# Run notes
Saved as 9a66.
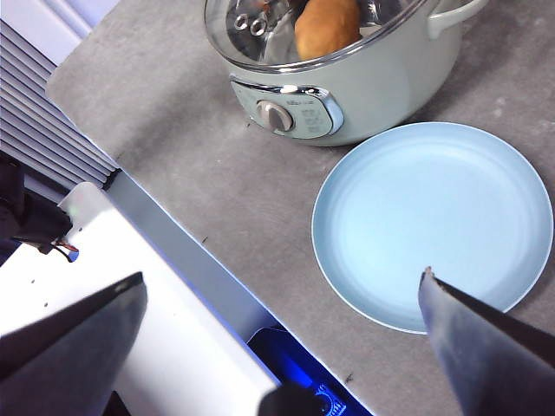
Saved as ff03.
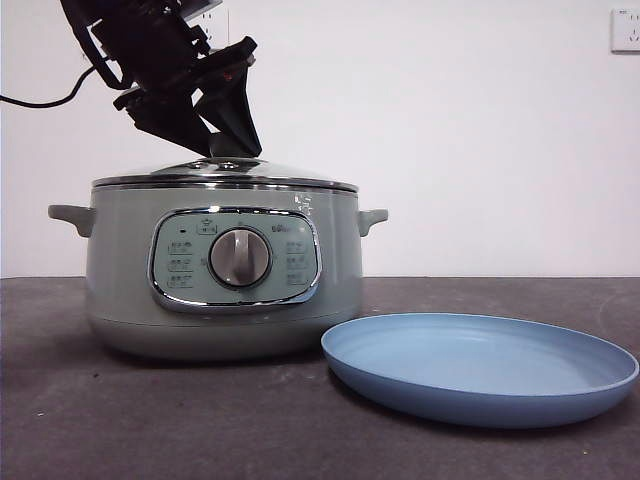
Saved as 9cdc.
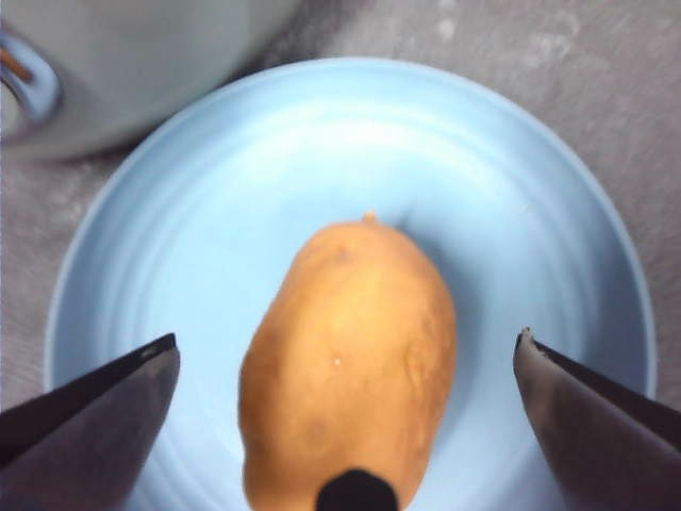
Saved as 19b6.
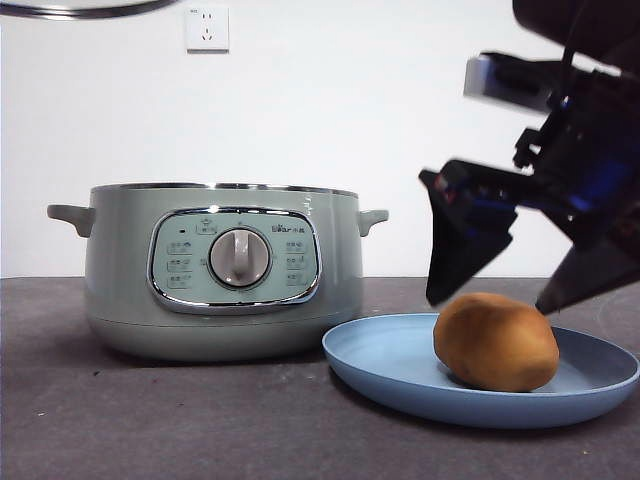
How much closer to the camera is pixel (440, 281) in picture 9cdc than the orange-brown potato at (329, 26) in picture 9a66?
9.4 inches

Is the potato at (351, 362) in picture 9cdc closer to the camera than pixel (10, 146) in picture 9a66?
yep

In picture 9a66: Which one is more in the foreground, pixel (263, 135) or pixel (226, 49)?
pixel (226, 49)

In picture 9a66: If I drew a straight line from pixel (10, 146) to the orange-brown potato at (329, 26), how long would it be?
55.0 inches

